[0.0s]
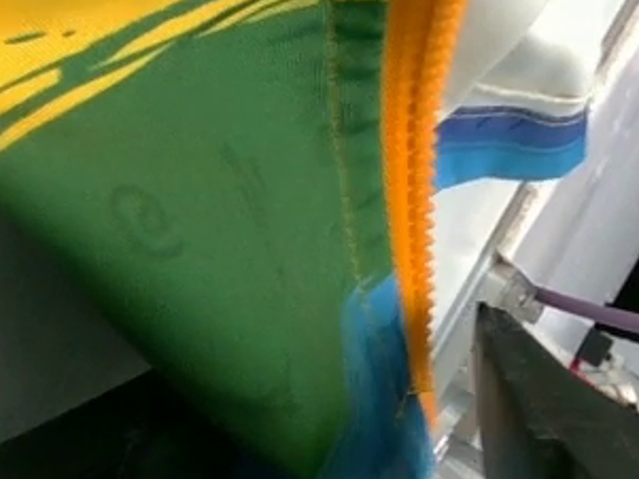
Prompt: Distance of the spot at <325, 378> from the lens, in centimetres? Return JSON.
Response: {"answer_cm": 10.1}

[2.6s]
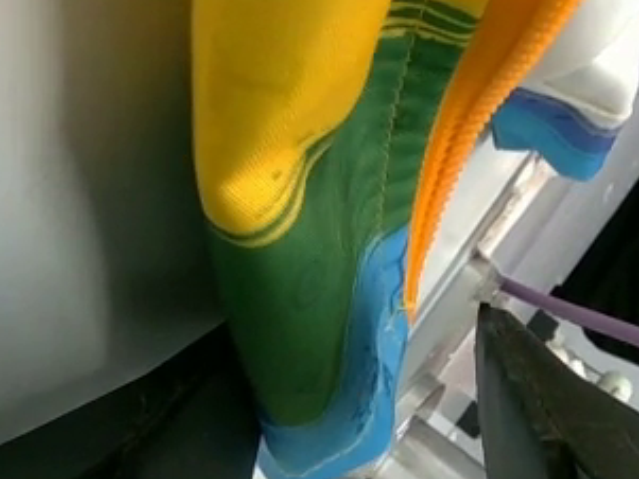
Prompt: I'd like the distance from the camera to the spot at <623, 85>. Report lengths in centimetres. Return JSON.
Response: {"answer_cm": 15.4}

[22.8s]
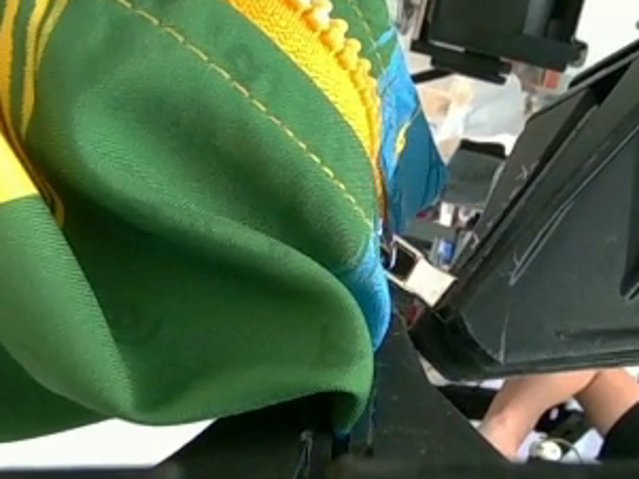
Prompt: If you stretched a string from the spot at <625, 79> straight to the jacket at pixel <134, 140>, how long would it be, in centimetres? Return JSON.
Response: {"answer_cm": 10.2}

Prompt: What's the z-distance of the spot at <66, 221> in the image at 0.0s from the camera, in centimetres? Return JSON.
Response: {"answer_cm": 8.0}

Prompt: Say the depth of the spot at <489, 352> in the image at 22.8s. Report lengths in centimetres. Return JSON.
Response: {"answer_cm": 13.4}

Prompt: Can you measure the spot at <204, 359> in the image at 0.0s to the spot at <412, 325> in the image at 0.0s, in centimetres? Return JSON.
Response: {"answer_cm": 2.8}

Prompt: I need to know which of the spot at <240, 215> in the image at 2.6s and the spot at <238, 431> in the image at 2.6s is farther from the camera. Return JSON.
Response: {"answer": "spot at <238, 431> in the image at 2.6s"}

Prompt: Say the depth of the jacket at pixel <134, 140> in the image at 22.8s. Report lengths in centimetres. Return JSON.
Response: {"answer_cm": 11.5}

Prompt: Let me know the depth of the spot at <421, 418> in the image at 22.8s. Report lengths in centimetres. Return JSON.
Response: {"answer_cm": 9.3}

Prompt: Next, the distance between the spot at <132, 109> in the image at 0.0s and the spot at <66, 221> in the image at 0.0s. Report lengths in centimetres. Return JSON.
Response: {"answer_cm": 1.3}

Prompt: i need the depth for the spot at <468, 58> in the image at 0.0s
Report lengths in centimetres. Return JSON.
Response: {"answer_cm": 12.7}

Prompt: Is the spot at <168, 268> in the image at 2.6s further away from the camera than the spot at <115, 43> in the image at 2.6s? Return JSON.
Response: {"answer": true}

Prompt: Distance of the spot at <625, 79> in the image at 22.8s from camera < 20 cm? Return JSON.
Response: {"answer": true}

